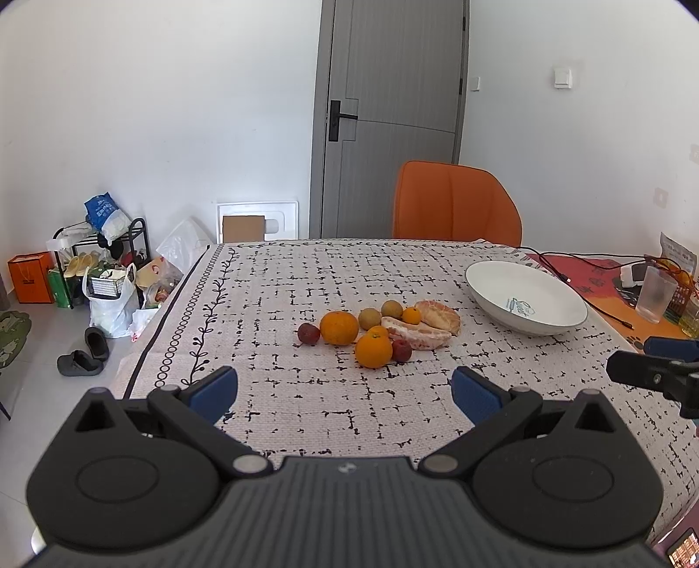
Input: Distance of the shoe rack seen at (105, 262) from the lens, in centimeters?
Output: 145.4 cm.
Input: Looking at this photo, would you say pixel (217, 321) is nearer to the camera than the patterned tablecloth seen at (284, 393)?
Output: No.
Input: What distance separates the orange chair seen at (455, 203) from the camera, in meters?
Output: 0.977 m.
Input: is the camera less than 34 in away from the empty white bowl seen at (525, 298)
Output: Yes.
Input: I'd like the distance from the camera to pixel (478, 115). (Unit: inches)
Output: 60.2 in.
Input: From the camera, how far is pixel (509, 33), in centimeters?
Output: 108.5 cm.
